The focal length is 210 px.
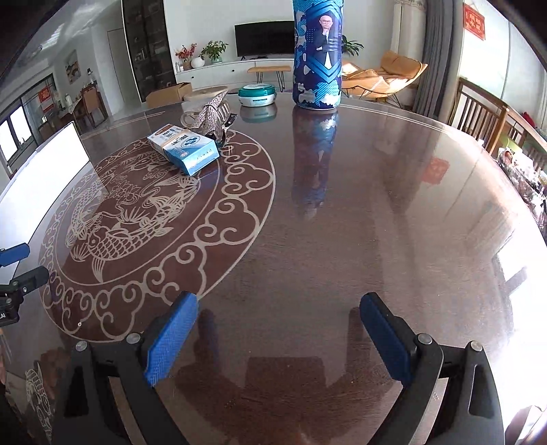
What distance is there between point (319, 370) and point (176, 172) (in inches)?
9.19

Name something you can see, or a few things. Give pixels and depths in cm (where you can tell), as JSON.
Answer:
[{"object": "large white container", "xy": [44, 178]}, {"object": "silvery mesh pouch", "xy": [213, 116]}, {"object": "teal-lidded round tub", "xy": [257, 93], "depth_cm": 31.3}, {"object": "tall blue can", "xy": [317, 54]}]

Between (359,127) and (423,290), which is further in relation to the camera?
(359,127)

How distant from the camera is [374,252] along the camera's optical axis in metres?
0.14

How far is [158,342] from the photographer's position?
0.07 metres

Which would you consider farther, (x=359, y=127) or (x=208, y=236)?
(x=359, y=127)

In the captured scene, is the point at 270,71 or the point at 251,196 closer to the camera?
the point at 251,196

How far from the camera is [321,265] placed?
5.46 inches

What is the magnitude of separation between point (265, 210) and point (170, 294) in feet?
0.32

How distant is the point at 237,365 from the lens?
0.10 m

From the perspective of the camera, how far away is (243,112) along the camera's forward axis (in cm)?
32.1

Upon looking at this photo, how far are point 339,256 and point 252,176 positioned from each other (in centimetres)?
11.5

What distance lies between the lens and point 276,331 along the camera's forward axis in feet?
0.37

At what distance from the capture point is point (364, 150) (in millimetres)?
230

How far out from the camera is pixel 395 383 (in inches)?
3.40

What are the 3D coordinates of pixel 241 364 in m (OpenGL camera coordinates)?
(-0.020, -0.072, -0.101)

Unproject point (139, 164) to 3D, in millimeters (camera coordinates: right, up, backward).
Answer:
(-194, 99, -239)

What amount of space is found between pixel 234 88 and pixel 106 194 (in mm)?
2796
